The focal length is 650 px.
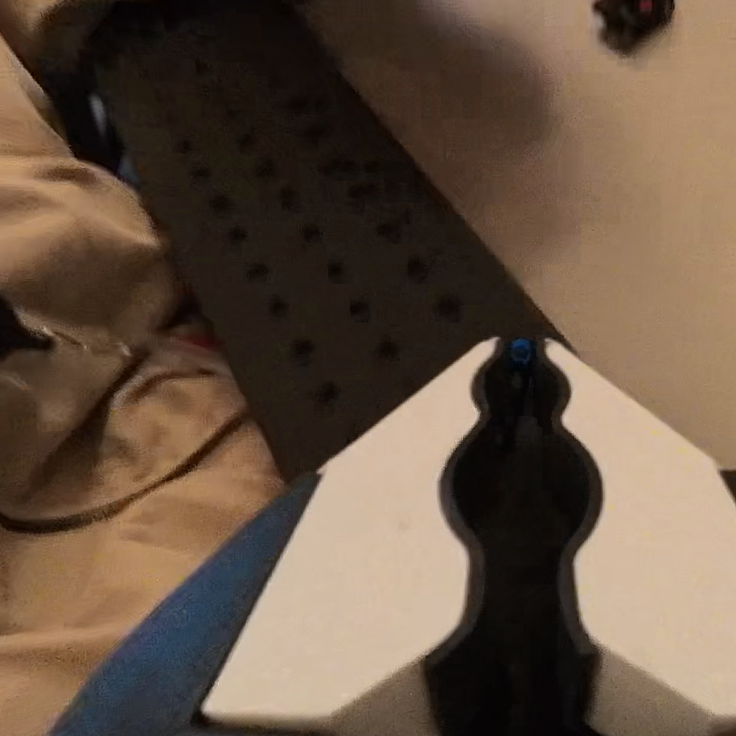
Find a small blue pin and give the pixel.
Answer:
[518,354]

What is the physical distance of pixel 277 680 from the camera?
0.227ft

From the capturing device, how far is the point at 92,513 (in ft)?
0.901

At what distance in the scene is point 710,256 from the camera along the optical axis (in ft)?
0.651

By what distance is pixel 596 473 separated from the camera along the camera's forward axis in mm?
89

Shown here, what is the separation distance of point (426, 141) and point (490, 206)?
49 millimetres

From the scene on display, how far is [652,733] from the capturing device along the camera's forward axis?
0.060 meters

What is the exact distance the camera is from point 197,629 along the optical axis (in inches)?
3.05

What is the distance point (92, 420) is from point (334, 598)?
0.775 feet

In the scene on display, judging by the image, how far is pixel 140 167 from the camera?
320mm

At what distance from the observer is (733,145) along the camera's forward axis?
21.2 centimetres

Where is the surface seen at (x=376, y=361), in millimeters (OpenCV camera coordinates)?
(5, -1, 217)

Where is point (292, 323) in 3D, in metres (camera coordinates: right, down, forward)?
(-0.023, -0.014, 0.240)

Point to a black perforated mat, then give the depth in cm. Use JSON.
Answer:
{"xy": [309, 217], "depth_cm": 25.9}
